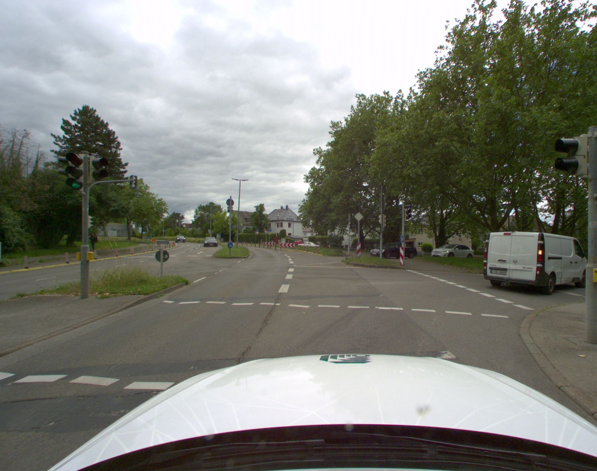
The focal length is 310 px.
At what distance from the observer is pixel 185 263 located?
2046 centimetres

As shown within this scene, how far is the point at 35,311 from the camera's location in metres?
7.20

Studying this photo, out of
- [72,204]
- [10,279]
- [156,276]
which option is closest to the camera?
[156,276]

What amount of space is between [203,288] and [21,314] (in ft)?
13.5

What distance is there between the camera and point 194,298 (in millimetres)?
8665

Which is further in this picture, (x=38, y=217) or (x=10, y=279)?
(x=38, y=217)

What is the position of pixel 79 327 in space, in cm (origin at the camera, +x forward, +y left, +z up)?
(620, 388, -165)

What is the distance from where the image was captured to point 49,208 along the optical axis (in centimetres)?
3043

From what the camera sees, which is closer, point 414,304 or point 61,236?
point 414,304

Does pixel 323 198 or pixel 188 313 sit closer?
pixel 188 313

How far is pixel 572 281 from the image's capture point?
9.60 meters

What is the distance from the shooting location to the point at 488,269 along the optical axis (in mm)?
9403

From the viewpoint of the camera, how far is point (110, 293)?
8.60 metres

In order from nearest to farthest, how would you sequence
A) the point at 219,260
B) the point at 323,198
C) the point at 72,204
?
the point at 219,260
the point at 72,204
the point at 323,198

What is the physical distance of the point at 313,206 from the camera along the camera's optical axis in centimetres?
4256

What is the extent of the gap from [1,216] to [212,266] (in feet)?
52.1

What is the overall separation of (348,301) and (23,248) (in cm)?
2879

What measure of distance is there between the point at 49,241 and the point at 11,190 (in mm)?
7928

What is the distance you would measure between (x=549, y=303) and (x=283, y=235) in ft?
227

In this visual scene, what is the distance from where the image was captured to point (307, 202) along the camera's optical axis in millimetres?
43747

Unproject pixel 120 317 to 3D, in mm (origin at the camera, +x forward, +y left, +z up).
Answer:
(6818, 3517, -1649)

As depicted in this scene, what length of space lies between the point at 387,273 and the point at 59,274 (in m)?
14.6

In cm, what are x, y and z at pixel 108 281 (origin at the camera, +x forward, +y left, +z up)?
(919, 505, -124)
